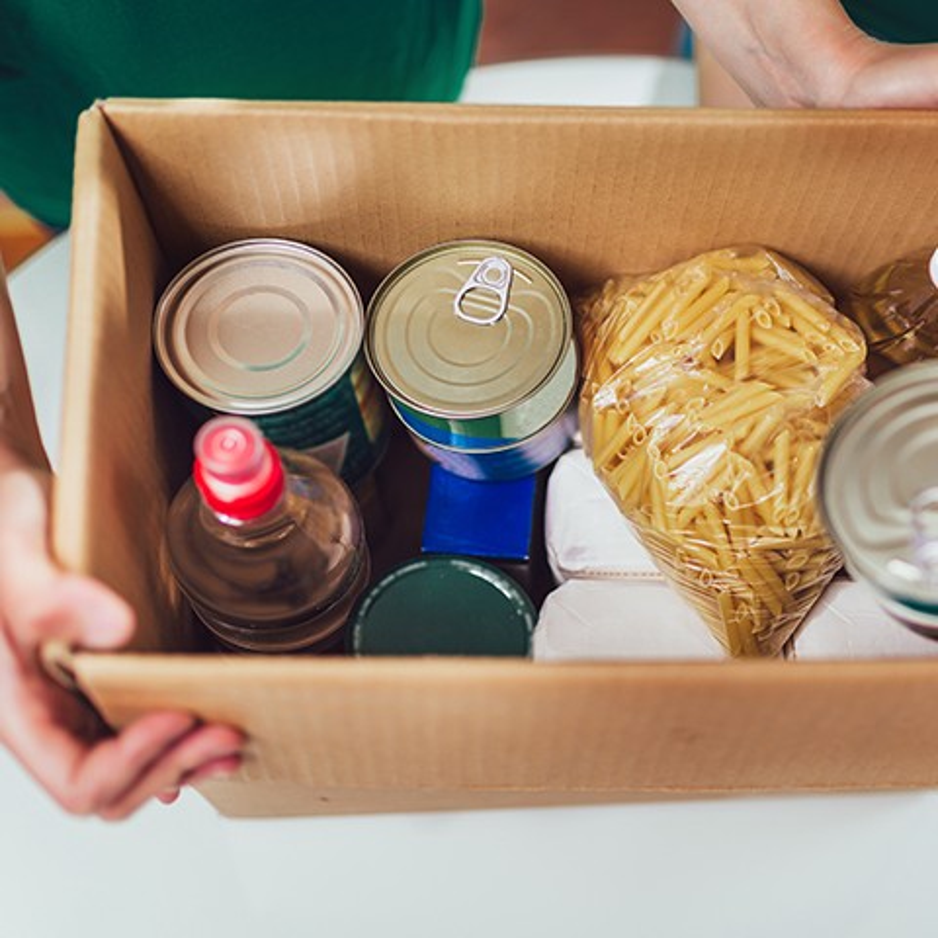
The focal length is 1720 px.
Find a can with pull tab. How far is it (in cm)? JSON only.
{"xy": [477, 356], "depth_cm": 65.6}
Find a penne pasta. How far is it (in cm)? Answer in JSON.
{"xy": [722, 432], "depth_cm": 63.2}
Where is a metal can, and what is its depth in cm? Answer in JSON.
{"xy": [276, 348], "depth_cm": 65.4}
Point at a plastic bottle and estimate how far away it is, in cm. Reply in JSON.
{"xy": [266, 542], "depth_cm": 61.6}
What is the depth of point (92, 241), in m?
0.607
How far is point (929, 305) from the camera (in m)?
0.656
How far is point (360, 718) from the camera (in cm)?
54.9
